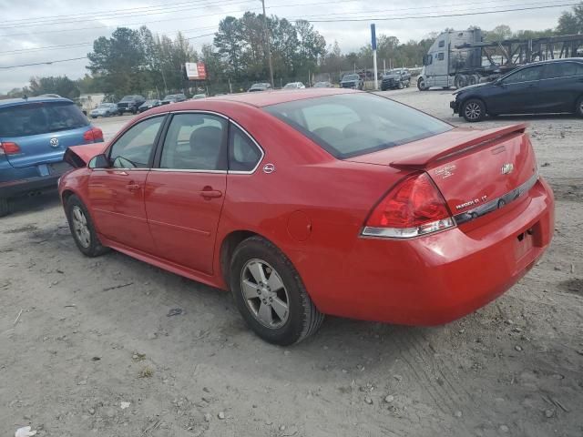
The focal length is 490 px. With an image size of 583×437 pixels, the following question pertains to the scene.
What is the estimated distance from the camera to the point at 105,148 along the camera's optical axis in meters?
4.68

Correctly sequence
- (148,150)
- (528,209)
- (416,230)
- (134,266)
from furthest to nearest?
(134,266)
(148,150)
(528,209)
(416,230)

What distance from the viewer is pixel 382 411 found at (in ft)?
8.28

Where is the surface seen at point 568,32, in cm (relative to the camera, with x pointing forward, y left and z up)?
(6475, -3694, 2481)

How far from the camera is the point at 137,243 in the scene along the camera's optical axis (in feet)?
14.2

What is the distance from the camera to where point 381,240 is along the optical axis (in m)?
2.40

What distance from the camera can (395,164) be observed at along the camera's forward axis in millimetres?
2471

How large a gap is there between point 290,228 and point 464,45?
93.3ft

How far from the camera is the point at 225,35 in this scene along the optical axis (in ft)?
257

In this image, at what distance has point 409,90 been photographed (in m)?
39.9

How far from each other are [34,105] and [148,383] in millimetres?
6386

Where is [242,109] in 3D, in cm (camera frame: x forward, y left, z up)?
(329, 33, 74)

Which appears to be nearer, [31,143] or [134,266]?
[134,266]

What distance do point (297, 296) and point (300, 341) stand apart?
0.41 m

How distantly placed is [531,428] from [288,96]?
8.49 feet

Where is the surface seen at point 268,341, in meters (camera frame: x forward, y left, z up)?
(3.22, 0.15, -0.82)

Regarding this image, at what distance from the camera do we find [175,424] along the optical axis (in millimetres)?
2576

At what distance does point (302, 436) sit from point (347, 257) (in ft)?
3.01

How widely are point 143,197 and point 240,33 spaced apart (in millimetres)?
79513

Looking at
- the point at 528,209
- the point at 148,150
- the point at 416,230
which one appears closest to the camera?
the point at 416,230

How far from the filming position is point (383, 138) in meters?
3.14

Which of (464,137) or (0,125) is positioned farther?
(0,125)

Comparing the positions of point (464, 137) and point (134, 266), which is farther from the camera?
point (134, 266)
